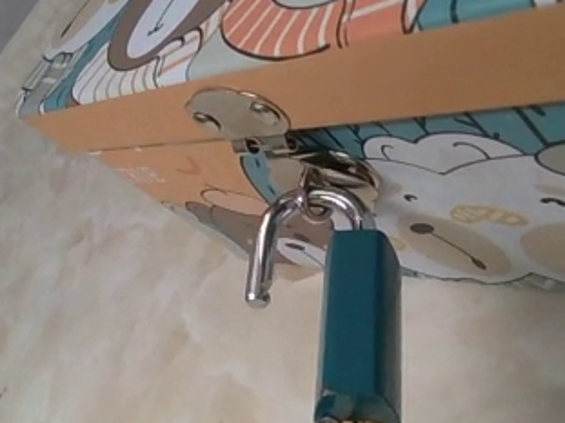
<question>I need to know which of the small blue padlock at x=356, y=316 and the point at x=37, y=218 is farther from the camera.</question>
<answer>point at x=37, y=218</answer>
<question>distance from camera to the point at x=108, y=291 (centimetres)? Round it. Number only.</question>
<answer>26</answer>
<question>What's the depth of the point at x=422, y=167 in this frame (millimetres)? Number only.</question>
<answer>107</answer>
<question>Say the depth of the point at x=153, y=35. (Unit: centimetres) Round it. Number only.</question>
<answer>13</answer>
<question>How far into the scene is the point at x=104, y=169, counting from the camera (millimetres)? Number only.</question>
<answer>321</answer>
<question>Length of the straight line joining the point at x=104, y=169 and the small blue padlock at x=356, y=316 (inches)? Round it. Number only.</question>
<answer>10</answer>
